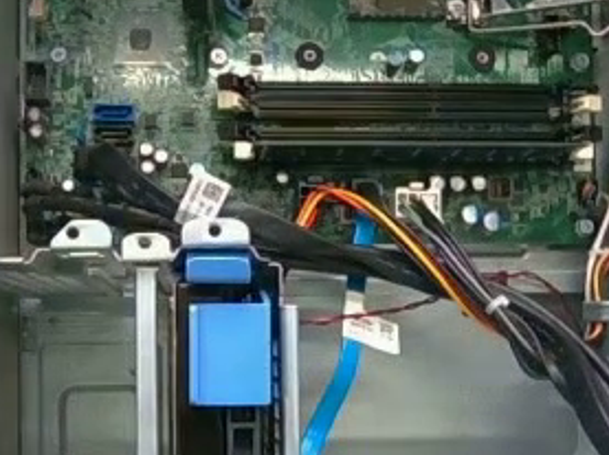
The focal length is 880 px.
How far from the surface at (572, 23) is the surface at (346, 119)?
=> About 0.102 metres.
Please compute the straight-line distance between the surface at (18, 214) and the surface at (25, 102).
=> About 0.045 metres.
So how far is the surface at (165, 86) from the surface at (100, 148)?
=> 0.064 metres
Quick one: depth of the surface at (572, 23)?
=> Depth: 0.377 metres.
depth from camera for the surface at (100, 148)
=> Its depth is about 0.318 metres.
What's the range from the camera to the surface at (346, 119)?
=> 0.371 metres or so.
